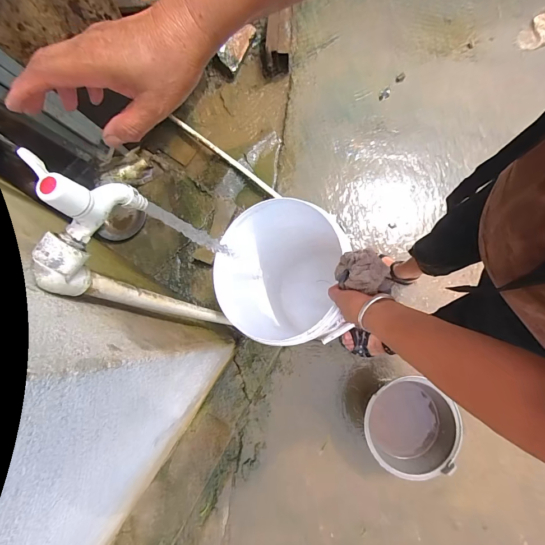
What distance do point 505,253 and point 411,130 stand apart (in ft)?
3.626

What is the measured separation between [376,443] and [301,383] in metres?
0.310

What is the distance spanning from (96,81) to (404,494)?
1.380m

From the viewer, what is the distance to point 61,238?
27.9 centimetres

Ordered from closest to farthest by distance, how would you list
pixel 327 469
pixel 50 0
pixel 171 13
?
pixel 171 13 < pixel 50 0 < pixel 327 469

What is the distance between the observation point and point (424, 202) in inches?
48.90

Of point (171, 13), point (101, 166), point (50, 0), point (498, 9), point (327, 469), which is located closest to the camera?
point (171, 13)

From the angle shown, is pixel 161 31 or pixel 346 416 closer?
pixel 161 31

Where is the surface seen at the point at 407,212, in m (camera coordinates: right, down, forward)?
(0.530, -0.234, 1.244)

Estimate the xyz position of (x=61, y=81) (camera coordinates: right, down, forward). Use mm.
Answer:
(-160, -144, 240)

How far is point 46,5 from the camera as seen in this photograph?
2.274ft

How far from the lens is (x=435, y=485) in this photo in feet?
3.562

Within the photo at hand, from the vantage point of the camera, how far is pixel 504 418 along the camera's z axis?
27.1 centimetres

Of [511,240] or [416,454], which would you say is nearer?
[511,240]

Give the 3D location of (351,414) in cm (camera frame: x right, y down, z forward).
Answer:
(28.0, 50.5, 113.0)

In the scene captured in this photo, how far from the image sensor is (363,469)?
111.3 cm

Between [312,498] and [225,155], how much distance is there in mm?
1272

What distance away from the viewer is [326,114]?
129.4 cm

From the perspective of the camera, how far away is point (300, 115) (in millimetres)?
1290

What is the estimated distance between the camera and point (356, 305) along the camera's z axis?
467 mm

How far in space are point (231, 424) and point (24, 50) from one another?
111.4 cm

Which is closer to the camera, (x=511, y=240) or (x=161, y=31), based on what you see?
(x=161, y=31)

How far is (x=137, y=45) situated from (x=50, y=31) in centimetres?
74.6
